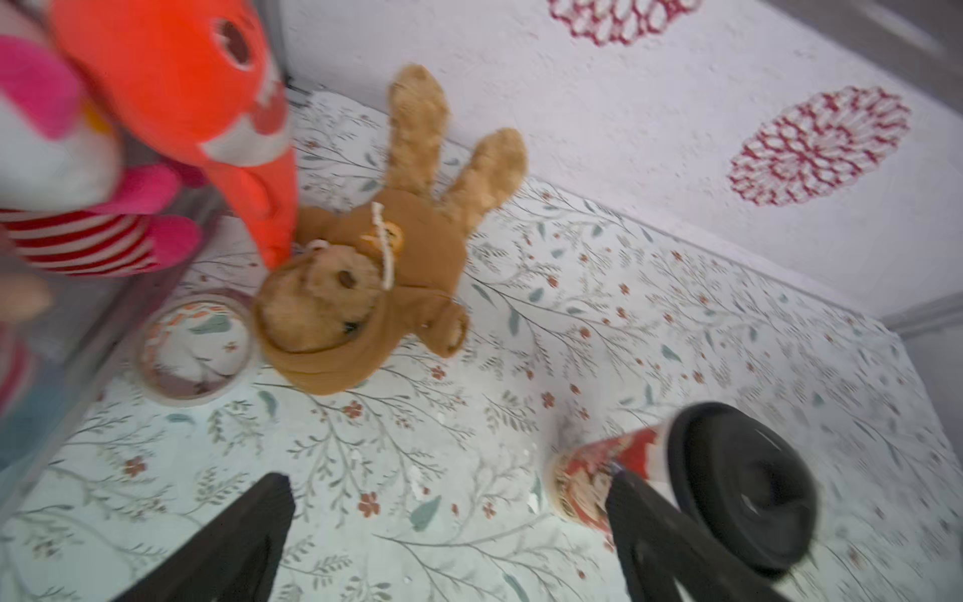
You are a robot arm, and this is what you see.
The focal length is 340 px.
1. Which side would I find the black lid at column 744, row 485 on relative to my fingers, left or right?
Right
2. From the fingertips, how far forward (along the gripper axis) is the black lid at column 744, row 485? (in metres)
0.060 m
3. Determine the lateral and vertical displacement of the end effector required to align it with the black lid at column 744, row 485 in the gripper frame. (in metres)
0.159 m right and 0.083 m down
